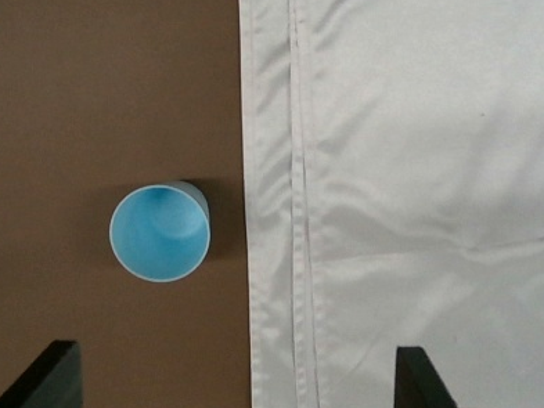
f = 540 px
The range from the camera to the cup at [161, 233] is 49.0 cm.
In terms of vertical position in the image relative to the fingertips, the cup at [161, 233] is further up.
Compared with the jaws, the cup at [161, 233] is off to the left.
